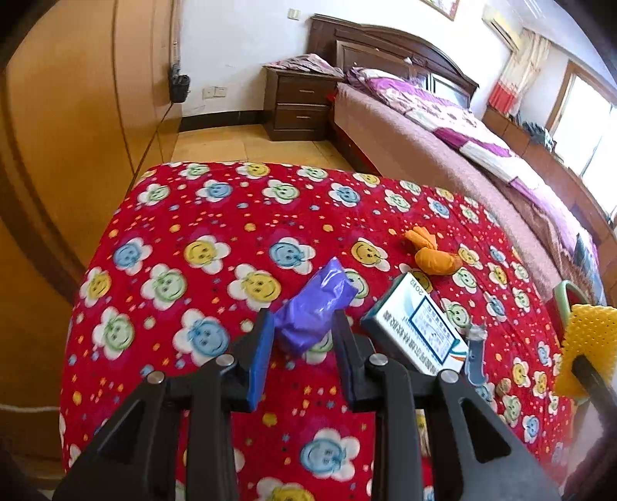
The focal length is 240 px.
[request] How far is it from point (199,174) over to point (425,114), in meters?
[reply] 1.288 meters.
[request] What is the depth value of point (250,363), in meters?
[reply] 0.076 meters.
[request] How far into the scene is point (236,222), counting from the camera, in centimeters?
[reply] 21.3 centimeters.
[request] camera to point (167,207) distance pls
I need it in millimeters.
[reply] 212 millimeters.
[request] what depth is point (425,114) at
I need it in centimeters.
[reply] 101.6 centimeters.
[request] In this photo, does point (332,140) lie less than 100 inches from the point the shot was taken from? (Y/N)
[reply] Y.
